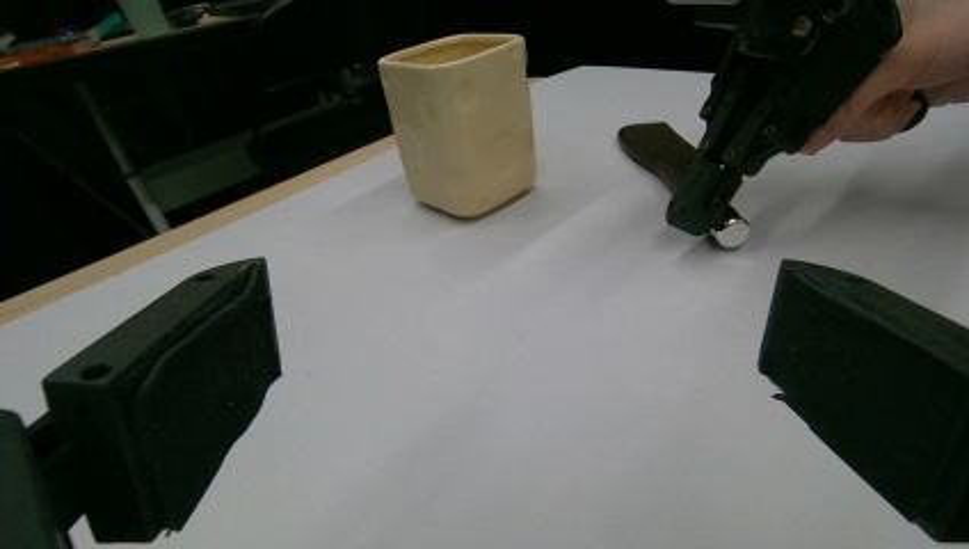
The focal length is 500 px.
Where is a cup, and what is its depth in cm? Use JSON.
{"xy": [453, 78], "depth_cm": 30.3}
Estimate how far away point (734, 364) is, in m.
0.222
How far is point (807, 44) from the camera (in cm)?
23.0
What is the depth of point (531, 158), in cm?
36.8
